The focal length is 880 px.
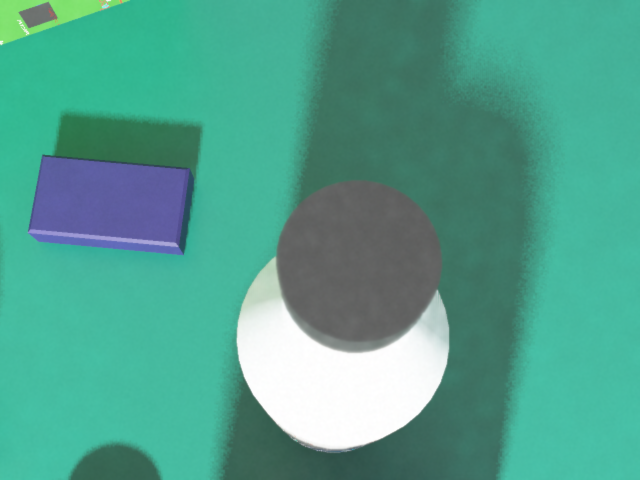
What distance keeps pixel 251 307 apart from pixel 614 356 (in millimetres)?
210

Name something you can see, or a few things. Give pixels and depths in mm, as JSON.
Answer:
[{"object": "block", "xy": [112, 204], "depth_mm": 384}]

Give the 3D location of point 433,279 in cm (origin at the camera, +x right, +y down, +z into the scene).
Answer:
(2.0, 0.7, 15.8)

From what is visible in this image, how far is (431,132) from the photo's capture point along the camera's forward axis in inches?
16.22

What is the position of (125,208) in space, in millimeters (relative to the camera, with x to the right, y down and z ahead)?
(-84, -14, 383)

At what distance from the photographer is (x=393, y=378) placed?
0.216m

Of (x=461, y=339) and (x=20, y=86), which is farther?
(x=20, y=86)

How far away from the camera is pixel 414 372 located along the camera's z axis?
0.733 feet

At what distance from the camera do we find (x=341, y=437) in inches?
9.38

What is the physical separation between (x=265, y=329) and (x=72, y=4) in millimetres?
253

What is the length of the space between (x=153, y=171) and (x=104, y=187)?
22 mm

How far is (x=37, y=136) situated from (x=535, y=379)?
251 mm

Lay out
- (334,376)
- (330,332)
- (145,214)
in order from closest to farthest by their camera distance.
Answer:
1. (330,332)
2. (334,376)
3. (145,214)

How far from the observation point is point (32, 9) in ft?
1.328

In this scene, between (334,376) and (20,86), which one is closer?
(334,376)

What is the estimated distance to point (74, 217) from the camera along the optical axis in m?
0.382

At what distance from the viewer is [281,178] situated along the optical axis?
40.6cm

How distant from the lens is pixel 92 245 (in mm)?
393
